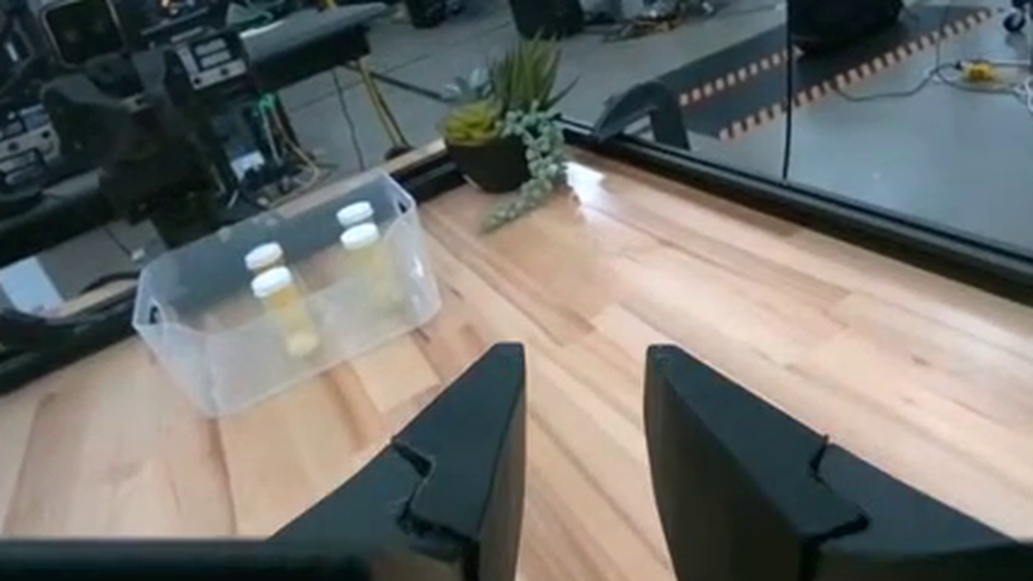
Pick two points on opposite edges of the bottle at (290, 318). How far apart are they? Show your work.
Real span ~ 6.4 cm
Endpoints: (265, 271), (309, 352)
Span in the image = sqrt((309 - 265)**2 + (352 - 271)**2) = 92 px
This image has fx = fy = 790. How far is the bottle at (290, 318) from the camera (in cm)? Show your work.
Distance from the camera = focal length * real span / span in the image = 790 * 6.4 / 92 = 55.0 cm
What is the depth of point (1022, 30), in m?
2.883
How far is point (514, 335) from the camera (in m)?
0.505
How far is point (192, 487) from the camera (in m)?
0.458
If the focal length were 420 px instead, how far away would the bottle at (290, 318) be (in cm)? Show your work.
Distance from the camera = focal length * real span / span in the image = 420 * 6.4 / 92 = 29.2 cm
